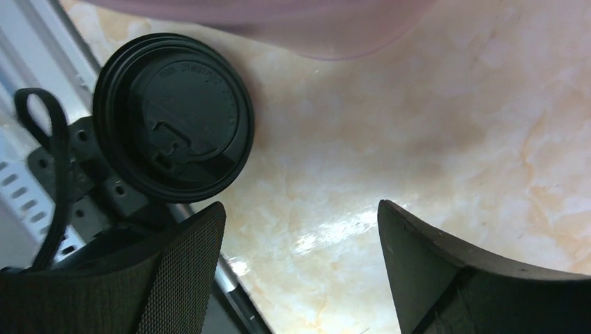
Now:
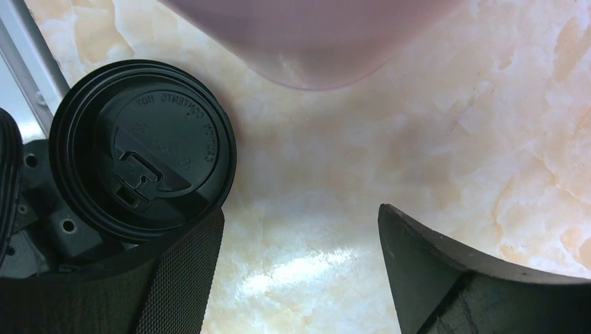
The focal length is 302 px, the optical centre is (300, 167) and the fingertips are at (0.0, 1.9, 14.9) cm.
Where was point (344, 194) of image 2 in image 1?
[361, 144]
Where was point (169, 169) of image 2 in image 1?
[196, 135]
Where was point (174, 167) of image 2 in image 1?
[200, 132]
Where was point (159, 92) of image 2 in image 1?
[179, 63]
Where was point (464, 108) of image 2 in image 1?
[485, 42]
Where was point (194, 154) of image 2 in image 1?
[216, 119]
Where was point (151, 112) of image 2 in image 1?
[174, 83]
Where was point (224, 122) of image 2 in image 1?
[240, 86]
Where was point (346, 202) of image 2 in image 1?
[363, 152]
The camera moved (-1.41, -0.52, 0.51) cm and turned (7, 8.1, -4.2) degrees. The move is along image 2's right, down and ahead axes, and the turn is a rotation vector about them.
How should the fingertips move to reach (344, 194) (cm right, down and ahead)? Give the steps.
Match in image 1: (361, 144)
Lens distortion: small
Corrected for the turn = (361, 144) rotated by (-7, -8.1, 4.2) degrees = (318, 184)
Disparity in x = 318 - 344 = -26 px
Pixels from centre = 318 - 300 = 18 px
Depth = (focal length * move right - pixels from centre * move ahead) / disparity = (302 * (-1.41) - 18 * 0.51) / (-26) = (-425.82 - 9.18) / (-26) = -435 / (-26) = 16.7 cm
Right of the camera = (x - centre x) * depth / focal length = (344 - 300) * 16.7 / 302 = 2.4 cm
Down from the camera = (y - centre y) * depth / focal length = (194 - 167) * 16.7 / 302 = 1.5 cm
Offset = (right, down, depth) - fingertips = (2.4, 1.5, 16.7) - (0.0, 1.9, 14.9) = (2.4, -0.4, 1.8) cm
Is that point where the fingertips would close? maybe
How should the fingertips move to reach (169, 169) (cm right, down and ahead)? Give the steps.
Match in image 1: (196, 135)
Lens distortion: small
Corrected for the turn = (196, 135) rotated by (-7, -8.1, 4.2) degrees = (148, 162)
Disparity in x = 148 - 169 = -21 px
Pixels from centre = 148 - 300 = -152 px
Depth = (focal length * move right - pixels from centre * move ahead) / disparity = (302 * (-1.41) - (-152) * 0.51) / (-21) = (-425.82 - (-77.52)) / (-21) = -348.3 / (-21) = 16.6 cm
Right of the camera = (x - centre x) * depth / focal length = (169 - 300) * 16.6 / 302 = -7.2 cm
Down from the camera = (y - centre y) * depth / focal length = (169 - 167) * 16.6 / 302 = 0.1 cm
Offset = (right, down, depth) - fingertips = (-7.2, 0.1, 16.6) - (0.0, 1.9, 14.9) = (-7.2, -1.8, 1.7) cm
Is that point where the fingertips would close? no
